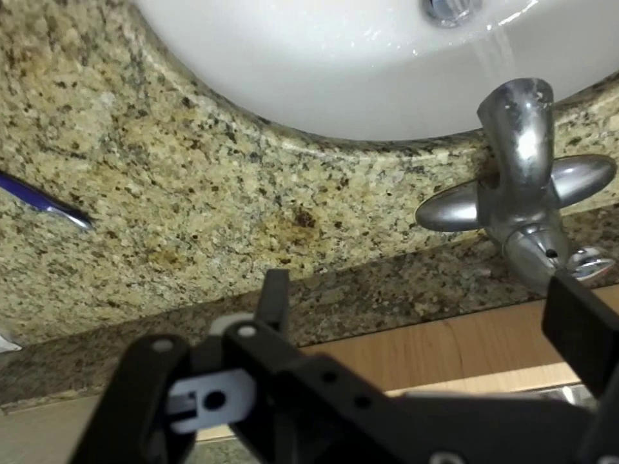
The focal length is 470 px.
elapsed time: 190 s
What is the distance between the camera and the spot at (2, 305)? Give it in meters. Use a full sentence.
From the lens, the spot at (2, 305) is about 0.534 metres away.
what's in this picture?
a white sink with a silver faucet set in a speckled stone counter, with a blue-handled item off to one side and black gripper parts in the foreground.
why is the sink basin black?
it isn't black, the basin is white.
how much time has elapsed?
190 seconds
